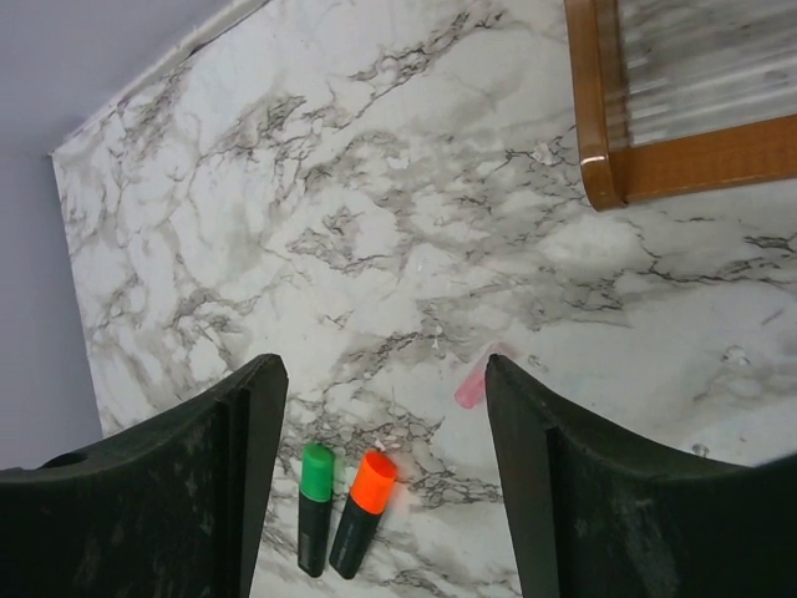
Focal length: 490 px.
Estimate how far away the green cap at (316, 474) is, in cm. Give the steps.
Real size: about 3.9 cm
Opposite edges: (315, 501), (319, 445)
Apparent size = sqrt((319 - 315)^2 + (501 - 445)^2) = 56 px
Depth = focal length * real size / apparent size = 490 * 3.9 / 56 = 34.1 cm
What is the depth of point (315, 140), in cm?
32.0
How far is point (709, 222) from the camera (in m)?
0.197
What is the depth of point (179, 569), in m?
0.079
